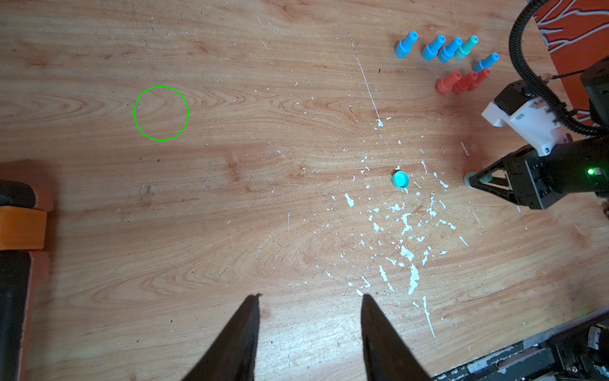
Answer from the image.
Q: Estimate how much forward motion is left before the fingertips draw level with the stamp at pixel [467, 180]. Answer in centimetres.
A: 27.0 cm.
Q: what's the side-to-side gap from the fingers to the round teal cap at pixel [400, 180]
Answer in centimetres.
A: Right: 14.8 cm.
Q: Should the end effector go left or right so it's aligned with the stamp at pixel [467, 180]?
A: Right.
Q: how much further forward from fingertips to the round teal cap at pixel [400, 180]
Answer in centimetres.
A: 24.2 cm.
